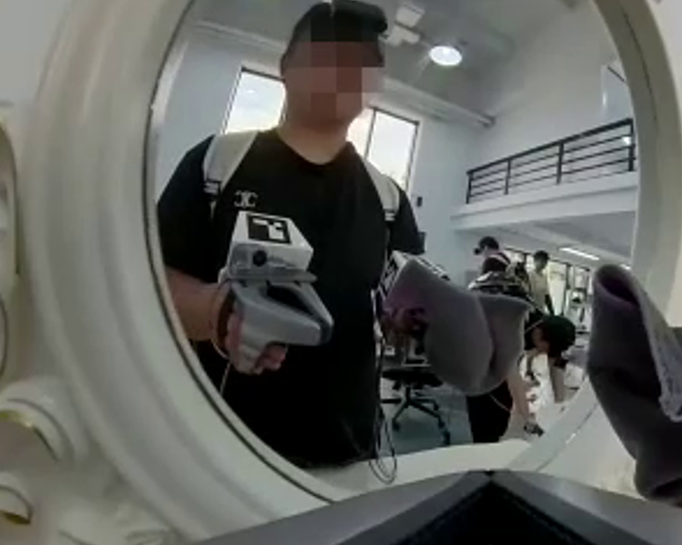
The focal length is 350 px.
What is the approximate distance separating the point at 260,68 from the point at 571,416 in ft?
21.535

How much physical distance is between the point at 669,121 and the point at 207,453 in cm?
50.4

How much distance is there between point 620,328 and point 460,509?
0.140 metres

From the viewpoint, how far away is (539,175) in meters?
5.131

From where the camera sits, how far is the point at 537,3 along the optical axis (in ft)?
12.933

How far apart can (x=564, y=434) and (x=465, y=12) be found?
6188mm

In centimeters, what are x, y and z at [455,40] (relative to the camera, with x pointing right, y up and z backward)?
(160.9, 398.0, -523.3)

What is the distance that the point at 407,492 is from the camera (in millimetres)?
87

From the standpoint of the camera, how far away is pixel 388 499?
8.5 cm

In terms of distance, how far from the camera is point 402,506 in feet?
0.261

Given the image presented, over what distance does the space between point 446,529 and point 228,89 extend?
6522 millimetres

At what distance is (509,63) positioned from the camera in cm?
530.9

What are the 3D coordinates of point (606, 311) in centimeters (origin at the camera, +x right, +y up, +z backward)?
(14.2, -2.0, -15.2)

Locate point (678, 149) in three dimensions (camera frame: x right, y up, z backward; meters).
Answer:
(0.351, 0.154, -0.256)

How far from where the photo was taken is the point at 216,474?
0.560ft

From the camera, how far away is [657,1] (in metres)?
0.229

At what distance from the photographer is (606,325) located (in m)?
0.152

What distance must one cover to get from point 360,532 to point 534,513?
0.140ft
